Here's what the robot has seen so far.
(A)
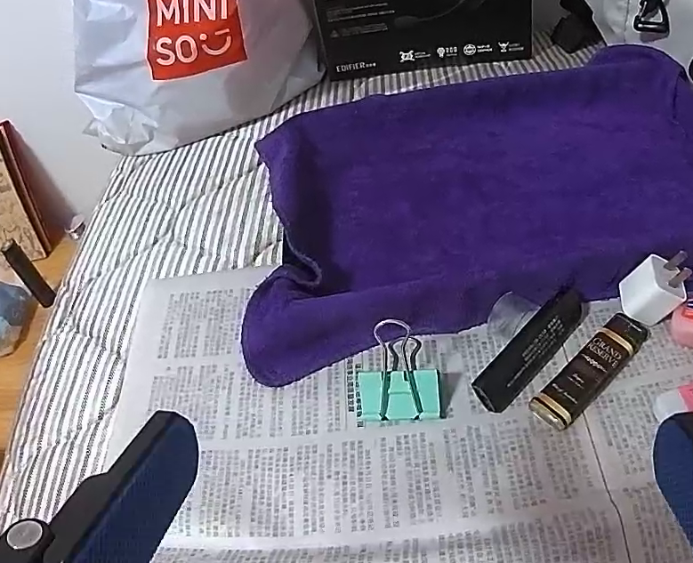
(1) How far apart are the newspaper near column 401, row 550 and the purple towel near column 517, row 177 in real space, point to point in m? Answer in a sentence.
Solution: The purple towel near column 517, row 177 lies at a distance from the newspaper near column 401, row 550 of about 0.267 m.
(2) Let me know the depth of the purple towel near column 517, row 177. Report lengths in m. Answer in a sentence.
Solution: From where the picture was taken, the purple towel near column 517, row 177 is about 0.375 m away.
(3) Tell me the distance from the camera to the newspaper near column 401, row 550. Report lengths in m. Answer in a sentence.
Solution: The distance from the camera to the newspaper near column 401, row 550 is 0.226 m.
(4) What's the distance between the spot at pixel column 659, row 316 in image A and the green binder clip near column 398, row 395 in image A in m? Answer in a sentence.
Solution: In the real scene, the spot at pixel column 659, row 316 in image A and the green binder clip near column 398, row 395 in image A are separated by 0.151 m, point to point.
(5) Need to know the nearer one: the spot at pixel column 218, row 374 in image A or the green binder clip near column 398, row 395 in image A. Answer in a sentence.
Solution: Depth-wise, of the spot at pixel column 218, row 374 in image A and the green binder clip near column 398, row 395 in image A, the nearer is the green binder clip near column 398, row 395 in image A.
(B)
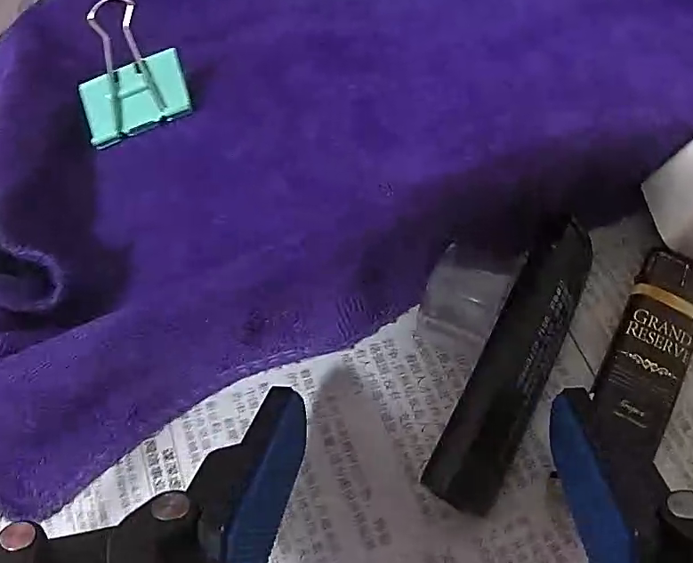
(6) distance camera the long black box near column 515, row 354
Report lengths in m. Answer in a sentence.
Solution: From the viewpoint of this photo, the long black box near column 515, row 354 is 0.121 m away.
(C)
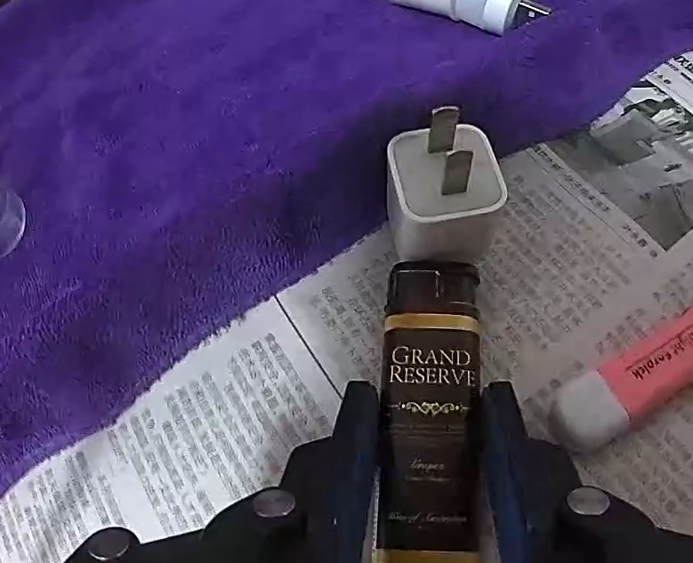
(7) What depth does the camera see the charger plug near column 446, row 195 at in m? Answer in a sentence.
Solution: The camera is separated from the charger plug near column 446, row 195 by 0.125 m.
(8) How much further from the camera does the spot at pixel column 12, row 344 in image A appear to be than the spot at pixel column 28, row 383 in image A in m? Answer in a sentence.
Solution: The distance from the camera to the spot at pixel column 12, row 344 in image A exceeds that to the spot at pixel column 28, row 383 in image A by 0.272 m.
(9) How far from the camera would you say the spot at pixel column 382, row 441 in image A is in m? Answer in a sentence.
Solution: Relative to the camera, the spot at pixel column 382, row 441 in image A sits at a depth of 0.271 m.
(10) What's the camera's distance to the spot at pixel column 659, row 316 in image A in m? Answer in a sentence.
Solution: From where the picture was taken, the spot at pixel column 659, row 316 in image A is about 0.266 m away.
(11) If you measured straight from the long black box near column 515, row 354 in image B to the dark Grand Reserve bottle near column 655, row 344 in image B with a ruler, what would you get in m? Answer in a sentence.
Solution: Taking depth into account, the long black box near column 515, row 354 in image B and the dark Grand Reserve bottle near column 655, row 344 in image B are 0.040 m apart.
